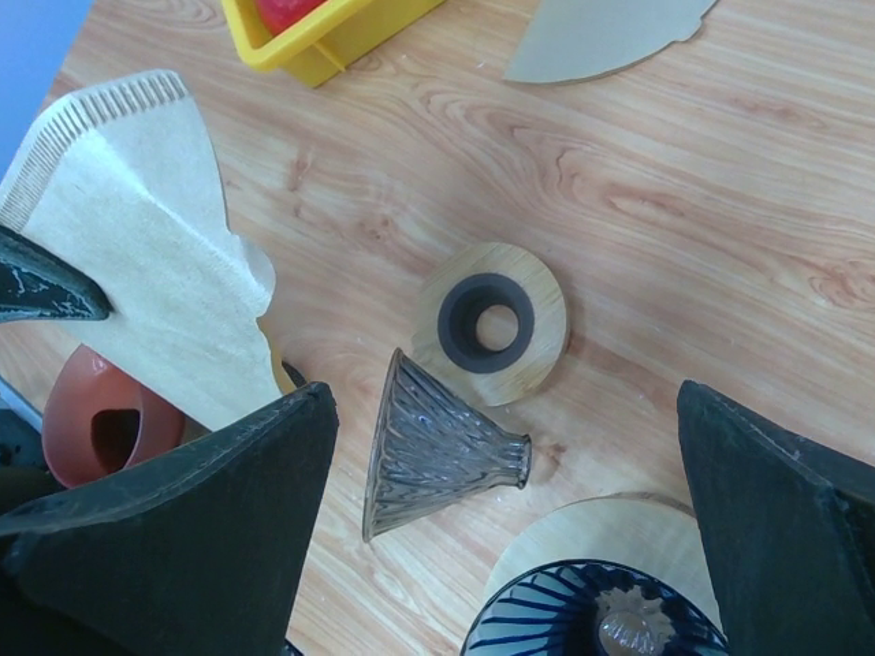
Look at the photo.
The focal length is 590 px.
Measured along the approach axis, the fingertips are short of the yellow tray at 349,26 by 337 millimeters.
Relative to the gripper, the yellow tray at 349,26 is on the left.
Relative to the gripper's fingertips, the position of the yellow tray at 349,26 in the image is higher.
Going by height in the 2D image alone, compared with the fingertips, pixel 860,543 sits lower.
